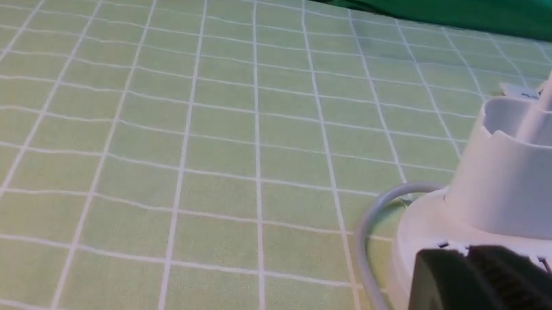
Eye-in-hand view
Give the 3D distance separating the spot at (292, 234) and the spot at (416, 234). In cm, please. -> 6.9
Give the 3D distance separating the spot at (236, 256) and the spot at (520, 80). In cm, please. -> 35.3
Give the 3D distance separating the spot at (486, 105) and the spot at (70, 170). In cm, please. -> 23.9
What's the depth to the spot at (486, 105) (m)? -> 0.325
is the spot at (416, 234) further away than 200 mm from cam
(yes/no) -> yes
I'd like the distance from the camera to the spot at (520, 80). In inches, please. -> 22.4
